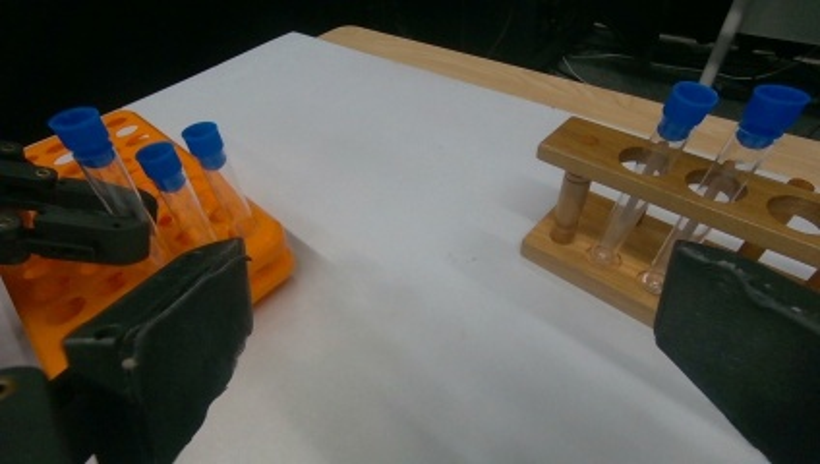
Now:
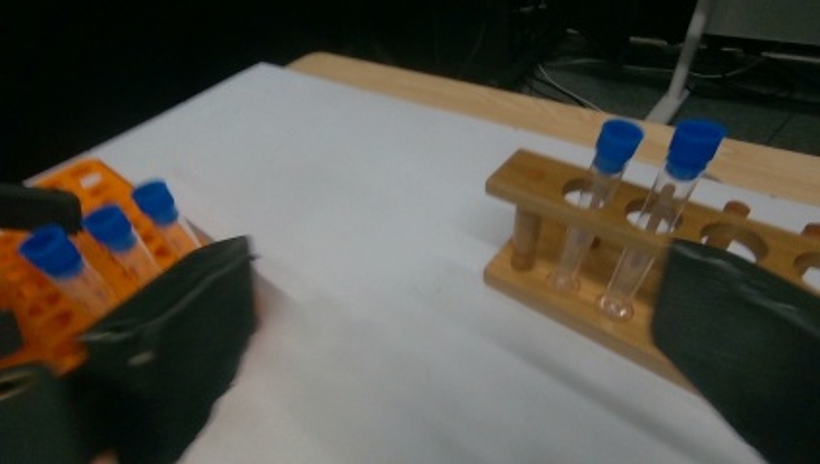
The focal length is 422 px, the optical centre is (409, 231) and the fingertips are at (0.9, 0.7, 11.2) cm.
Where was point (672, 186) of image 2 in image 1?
[733, 162]
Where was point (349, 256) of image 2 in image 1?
[382, 220]
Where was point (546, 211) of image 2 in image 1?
[602, 176]
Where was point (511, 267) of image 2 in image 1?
[550, 239]
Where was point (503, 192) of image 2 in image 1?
[557, 155]
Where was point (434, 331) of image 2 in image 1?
[468, 298]
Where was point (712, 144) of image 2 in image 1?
[794, 108]
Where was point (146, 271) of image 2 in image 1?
[188, 218]
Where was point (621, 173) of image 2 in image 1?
[684, 142]
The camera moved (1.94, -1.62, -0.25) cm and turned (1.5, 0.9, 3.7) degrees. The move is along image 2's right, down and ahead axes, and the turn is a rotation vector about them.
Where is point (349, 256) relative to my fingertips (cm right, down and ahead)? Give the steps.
Same point in image 1: (382, 220)
Lens distortion: small
With the camera's turn undone = (382, 220) rotated by (-1.5, -0.9, -3.7) degrees = (375, 233)
Shift in x = 375 − 349 = 26 px
Pixels from centre = 375 − 409 = -34 px
Depth = (focal length × move right − pixels from centre × move ahead) ÷ shift = (422 × 1.94 − (-34) × (-0.25)) ÷ 26 = (818.68 − 8.5) ÷ 26 = 810.18 ÷ 26 = 31.2 cm
Right of the camera = (x − centre x) × depth ÷ focal length = (349 − 409) × 31.2 ÷ 422 = -4.4 cm
Down from the camera = (y − centre y) × depth ÷ focal length = (256 − 231) × 31.2 ÷ 422 = 1.8 cm
Offset = (right, down, depth) − fingertips = (-4.4, 1.8, 31.2) − (0.9, 0.7, 11.2) = (-5.3, 1.1, 20.0) cm
Between the fingers? no
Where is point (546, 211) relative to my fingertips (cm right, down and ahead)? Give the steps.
Same point in image 1: (602, 176)
Lens distortion: small
With the camera's turn undone = (602, 176) rotated by (-1.5, -0.9, -3.7) degrees = (590, 176)
Shift in x = 590 − 546 = 44 px
Pixels from centre = 590 − 409 = 181 px
Depth = (focal length × move right − pixels from centre × move ahead) ÷ shift = (422 × 1.94 − 181 × (-0.25)) ÷ 44 = (818.68 − (-45.25)) ÷ 44 = 863.93 ÷ 44 = 19.6 cm
Right of the camera = (x − centre x) × depth ÷ focal length = (546 − 409) × 19.6 ÷ 422 = 6.4 cm
Down from the camera = (y − centre y) × depth ÷ focal length = (211 − 231) × 19.6 ÷ 422 = -0.9 cm
Offset = (right, down, depth) − fingertips = (6.4, -0.9, 19.6) − (0.9, 0.7, 11.2) = (5.5, -1.6, 8.4) cm
Between the fingers? no
